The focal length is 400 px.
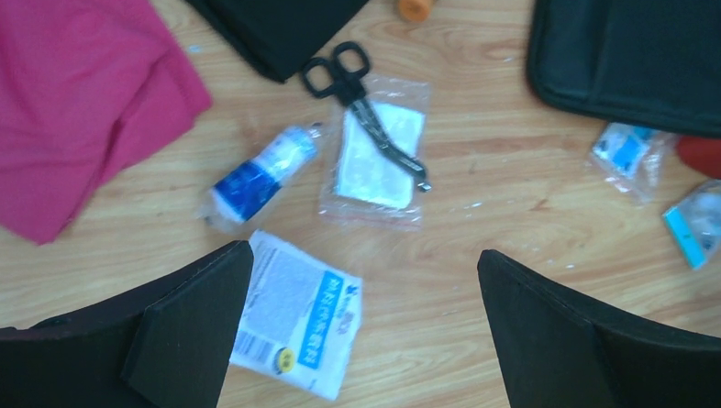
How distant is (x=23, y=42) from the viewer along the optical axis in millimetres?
252

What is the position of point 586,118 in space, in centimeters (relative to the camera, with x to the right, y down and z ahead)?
(24.2, -9.1, 41.7)

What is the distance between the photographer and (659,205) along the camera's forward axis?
0.444 metres

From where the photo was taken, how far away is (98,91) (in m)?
0.257

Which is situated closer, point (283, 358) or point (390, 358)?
point (283, 358)

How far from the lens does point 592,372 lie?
0.073 m

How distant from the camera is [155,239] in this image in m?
0.287

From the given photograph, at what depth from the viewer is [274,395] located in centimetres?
30.6

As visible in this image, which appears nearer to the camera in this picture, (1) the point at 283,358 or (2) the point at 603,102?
(1) the point at 283,358

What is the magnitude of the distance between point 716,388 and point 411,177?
29.8cm

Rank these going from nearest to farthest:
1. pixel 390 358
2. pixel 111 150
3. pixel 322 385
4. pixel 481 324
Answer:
pixel 111 150, pixel 322 385, pixel 390 358, pixel 481 324

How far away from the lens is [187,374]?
3.87 inches

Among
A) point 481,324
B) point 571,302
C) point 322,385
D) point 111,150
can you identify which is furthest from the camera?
point 481,324

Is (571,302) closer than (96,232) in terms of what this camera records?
Yes

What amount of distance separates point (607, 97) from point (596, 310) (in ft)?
1.199

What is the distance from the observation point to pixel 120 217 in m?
0.281

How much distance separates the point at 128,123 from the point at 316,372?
0.722 ft

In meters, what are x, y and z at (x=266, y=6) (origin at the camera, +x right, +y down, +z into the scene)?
(-0.072, -0.151, 0.302)

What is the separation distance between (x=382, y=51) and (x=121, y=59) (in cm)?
20.2

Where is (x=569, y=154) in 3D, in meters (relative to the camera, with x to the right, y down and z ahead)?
(0.217, -0.052, 0.407)

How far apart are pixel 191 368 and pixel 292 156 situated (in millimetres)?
204

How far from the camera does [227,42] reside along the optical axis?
302mm

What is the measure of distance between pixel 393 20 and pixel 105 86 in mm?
236
